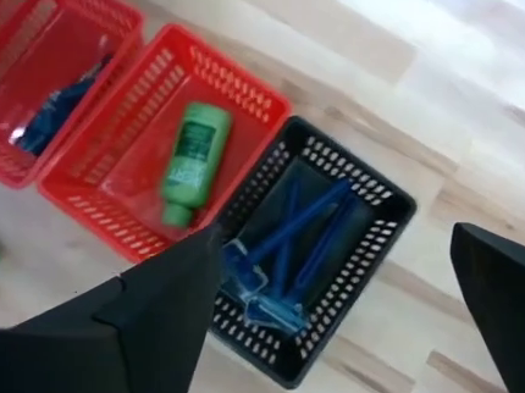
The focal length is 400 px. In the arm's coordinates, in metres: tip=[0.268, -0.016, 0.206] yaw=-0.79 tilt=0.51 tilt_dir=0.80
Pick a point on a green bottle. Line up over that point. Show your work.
Green bottle: at (204, 131)
Where the gripper would land: (324, 242)
Offset right in the picture ≈ -0.094 m
Offset up in the picture ≈ 0.084 m
Picture right, in the arm's axes = (cos(yaw), sin(yaw)) = (cos(-0.79), sin(-0.79)) = (0.704, -0.710)
Picture up, in the arm's axes = (-sin(yaw), cos(yaw)) = (0.710, 0.704)
Move = offset right * picture right + offset up * picture up = -0.094 * (0.704, -0.710) + 0.084 * (0.710, 0.704) = (-0.007, 0.126) m
Target = tip + move = (0.268, -0.016) + (-0.007, 0.126) = (0.261, 0.110) m
Distance to move = sqrt((-0.007)^2 + 0.126^2) = 0.126 m
Lined up before moving (within 0.02 m)? 0.126 >= 0.02, so no
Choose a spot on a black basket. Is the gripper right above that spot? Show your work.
Black basket: at (302, 151)
Where the gripper would land: (324, 242)
Offset right in the picture ≈ -0.019 m
Offset up in the picture ≈ 0.072 m
Picture right, in the arm's axes = (cos(yaw), sin(yaw)) = (cos(-0.79), sin(-0.79)) = (0.704, -0.710)
Picture up, in the arm's axes = (-sin(yaw), cos(yaw)) = (0.710, 0.704)
Move = offset right * picture right + offset up * picture up = -0.019 * (0.704, -0.710) + 0.072 * (0.710, 0.704) = (0.038, 0.064) m
Target = tip + move = (0.268, -0.016) + (0.038, 0.064) = (0.306, 0.048) m
Distance to move = sqrt(0.038^2 + 0.064^2) = 0.074 m
Lined up (within 0.02 m)? 0.074 >= 0.02, so no
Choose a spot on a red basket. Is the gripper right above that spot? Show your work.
Red basket: at (40, 26)
Where the gripper would land: (324, 242)
Offset right in the picture ≈ -0.241 m
Offset up in the picture ≈ 0.180 m
Picture right, in the arm's axes = (cos(yaw), sin(yaw)) = (cos(-0.79), sin(-0.79)) = (0.704, -0.710)
Picture up, in the arm's axes = (-sin(yaw), cos(yaw)) = (0.710, 0.704)
Move = offset right * picture right + offset up * picture up = -0.241 * (0.704, -0.710) + 0.180 * (0.710, 0.704) = (-0.042, 0.298) m
Target = tip + move = (0.268, -0.016) + (-0.042, 0.298) = (0.226, 0.282) m
Distance to move = sqrt((-0.042)^2 + 0.298^2) = 0.301 m
Lined up (within 0.02 m)? 0.301 >= 0.02, so no
